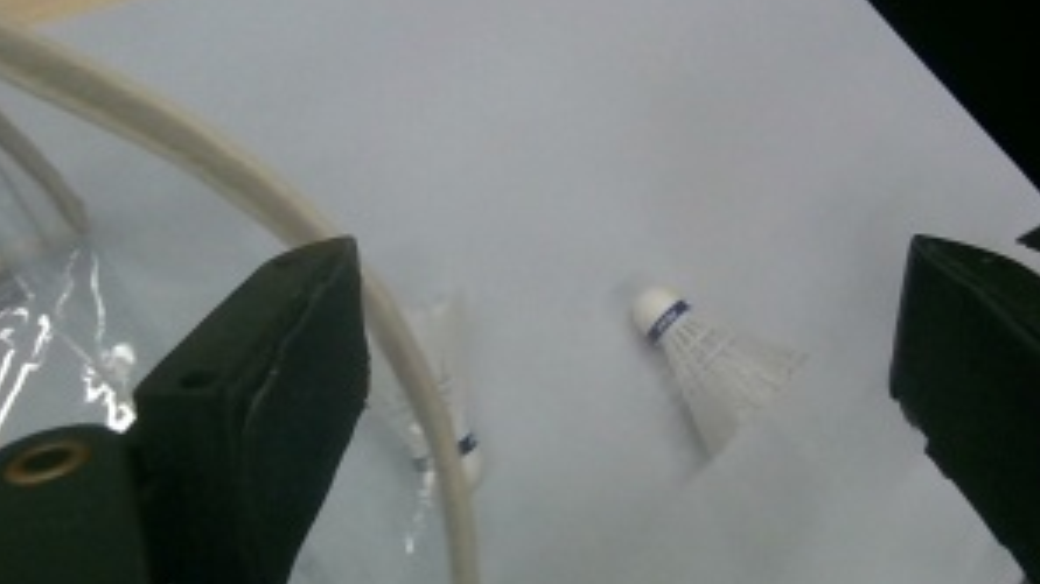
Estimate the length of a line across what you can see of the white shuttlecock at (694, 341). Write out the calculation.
Physical size ≈ 7.6 cm
Edge pixels: (645, 292), (761, 409)
Apparent size = sqrt((761 - 645)^2 + (409 - 292)^2) = 165 px
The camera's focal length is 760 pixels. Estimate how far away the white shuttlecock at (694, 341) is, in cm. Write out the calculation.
Distance from the camera = focal length * physical size / apparent size = 760 * 7.6 / 165 = 35.0 cm
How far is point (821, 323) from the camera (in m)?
0.42
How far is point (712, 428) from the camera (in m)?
0.34
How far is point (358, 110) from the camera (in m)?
0.37
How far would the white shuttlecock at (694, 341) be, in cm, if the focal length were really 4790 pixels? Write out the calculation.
Distance from the camera = focal length * physical size / apparent size = 4790 * 7.6 / 165 = 220.6 cm
